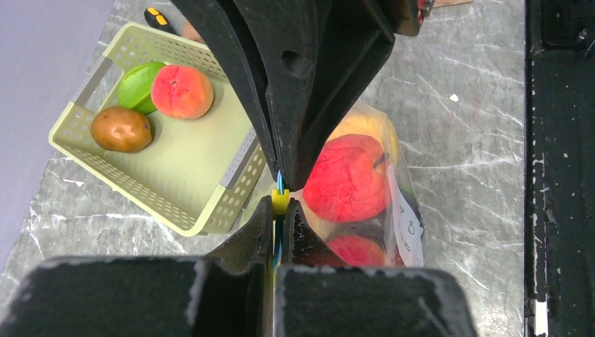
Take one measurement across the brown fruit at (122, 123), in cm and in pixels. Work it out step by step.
Physical size ≈ 6.2 cm
Opposite edges: (119, 151), (124, 108)
Size in the image = √((124 - 119)² + (151 - 108)²) = 43 px
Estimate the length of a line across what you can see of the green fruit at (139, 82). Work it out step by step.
Physical size ≈ 7.0 cm
Opposite edges: (134, 110), (144, 64)
Size in the image = √((144 - 134)² + (110 - 64)²) = 47 px
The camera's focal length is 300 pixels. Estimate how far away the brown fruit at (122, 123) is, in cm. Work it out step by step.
Distance from the camera = focal length · physical size / size in the image = 300 · 6.2 / 43 = 43.3 cm
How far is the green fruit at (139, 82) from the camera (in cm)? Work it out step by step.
Distance from the camera = focal length · physical size / size in the image = 300 · 7.0 / 47 = 44.7 cm
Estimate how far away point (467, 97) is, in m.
0.358
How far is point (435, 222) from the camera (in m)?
0.329
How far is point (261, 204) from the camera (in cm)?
13.2
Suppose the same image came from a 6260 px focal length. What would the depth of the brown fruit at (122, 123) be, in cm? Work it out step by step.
Distance from the camera = focal length · physical size / size in the image = 6260 · 6.2 / 43 = 902.6 cm
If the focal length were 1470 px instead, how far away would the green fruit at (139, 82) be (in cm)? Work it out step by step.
Distance from the camera = focal length · physical size / size in the image = 1470 · 7.0 / 47 = 218.9 cm
